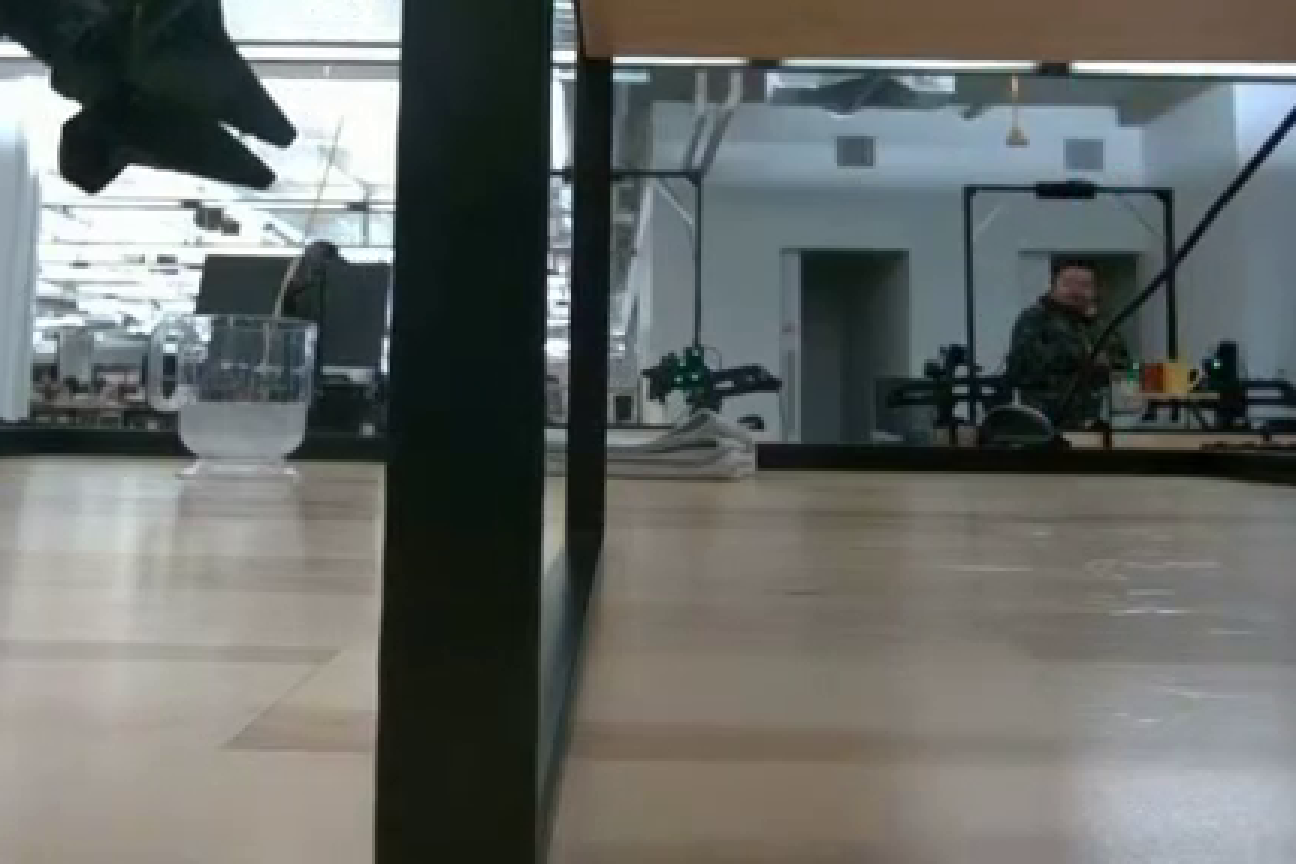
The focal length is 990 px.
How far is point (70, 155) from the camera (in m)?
0.50
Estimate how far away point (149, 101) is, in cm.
50.0
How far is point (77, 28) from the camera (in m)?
0.44
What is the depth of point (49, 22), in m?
0.44
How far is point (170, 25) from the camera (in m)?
0.43
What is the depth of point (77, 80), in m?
0.46
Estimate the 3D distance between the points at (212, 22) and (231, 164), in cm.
7.3
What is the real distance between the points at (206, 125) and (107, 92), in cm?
4.7
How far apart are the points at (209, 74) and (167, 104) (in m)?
0.06
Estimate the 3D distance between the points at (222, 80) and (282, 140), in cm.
3.7
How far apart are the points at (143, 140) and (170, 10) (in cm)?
8.1
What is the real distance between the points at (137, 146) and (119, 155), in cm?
1.4
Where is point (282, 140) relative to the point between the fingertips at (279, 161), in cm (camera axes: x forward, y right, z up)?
-2.1, 0.8, 0.7
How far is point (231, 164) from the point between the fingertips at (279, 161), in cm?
2.8
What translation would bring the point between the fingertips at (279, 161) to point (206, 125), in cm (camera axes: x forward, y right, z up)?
1.3, -4.1, 2.1
